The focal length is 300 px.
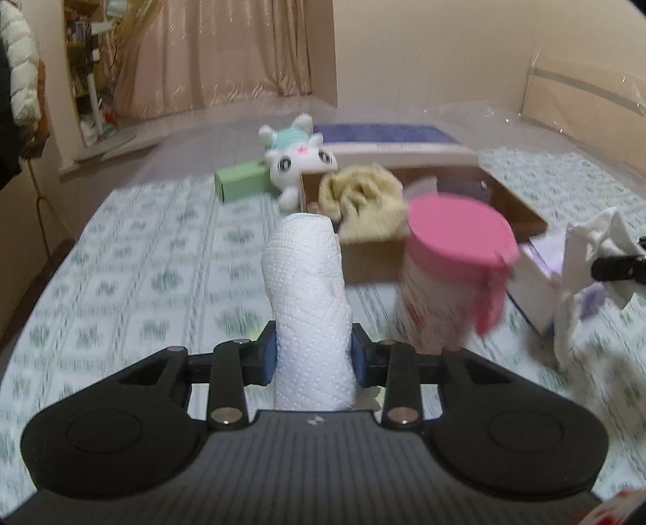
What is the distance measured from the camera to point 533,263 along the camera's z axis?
26.9cm

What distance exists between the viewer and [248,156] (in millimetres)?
748

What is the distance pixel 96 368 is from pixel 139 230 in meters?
0.290

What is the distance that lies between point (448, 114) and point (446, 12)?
0.611 metres

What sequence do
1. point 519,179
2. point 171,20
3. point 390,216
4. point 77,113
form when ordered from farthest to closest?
point 171,20 > point 77,113 > point 519,179 > point 390,216

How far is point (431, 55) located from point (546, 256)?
4.544 feet

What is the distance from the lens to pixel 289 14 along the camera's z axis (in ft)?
4.796

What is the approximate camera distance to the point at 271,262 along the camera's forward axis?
0.158 metres

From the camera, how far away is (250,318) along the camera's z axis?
318mm

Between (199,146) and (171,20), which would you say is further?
(171,20)

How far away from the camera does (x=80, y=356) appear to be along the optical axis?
261 millimetres

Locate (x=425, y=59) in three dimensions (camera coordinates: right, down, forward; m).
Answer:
(0.551, -0.974, 1.186)

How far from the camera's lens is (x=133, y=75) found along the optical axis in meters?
1.510

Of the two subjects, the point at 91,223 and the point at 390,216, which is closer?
the point at 390,216

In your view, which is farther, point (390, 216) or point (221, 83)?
point (221, 83)

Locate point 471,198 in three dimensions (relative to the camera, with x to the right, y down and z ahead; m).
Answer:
(0.245, -0.089, 0.418)

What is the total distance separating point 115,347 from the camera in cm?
27.8

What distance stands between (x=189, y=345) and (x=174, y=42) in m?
2.088

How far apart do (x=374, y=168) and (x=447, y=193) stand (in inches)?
4.92

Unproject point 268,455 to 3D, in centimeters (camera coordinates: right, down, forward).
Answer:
(-0.9, 3.8, 4.8)

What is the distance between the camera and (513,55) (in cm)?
117.9

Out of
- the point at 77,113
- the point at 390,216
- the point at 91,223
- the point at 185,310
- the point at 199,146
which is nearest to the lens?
the point at 185,310

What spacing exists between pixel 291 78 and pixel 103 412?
209.2cm
